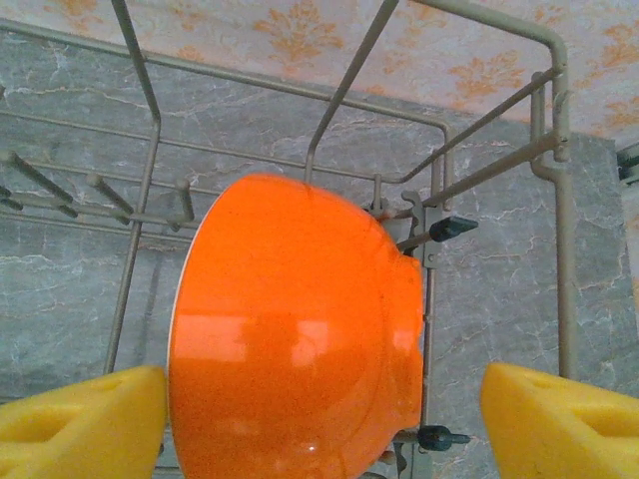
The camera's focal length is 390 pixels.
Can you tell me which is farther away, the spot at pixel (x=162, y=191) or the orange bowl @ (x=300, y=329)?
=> The spot at pixel (x=162, y=191) is more distant.
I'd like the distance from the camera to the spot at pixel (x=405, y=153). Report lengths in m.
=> The camera is 0.301 m from the spot at pixel (x=405, y=153).
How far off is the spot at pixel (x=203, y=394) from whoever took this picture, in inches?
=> It's about 3.8 in away.
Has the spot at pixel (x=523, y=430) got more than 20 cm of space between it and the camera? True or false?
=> false
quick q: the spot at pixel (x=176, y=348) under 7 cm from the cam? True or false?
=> false
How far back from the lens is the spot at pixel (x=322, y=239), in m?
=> Looks like 0.116 m.
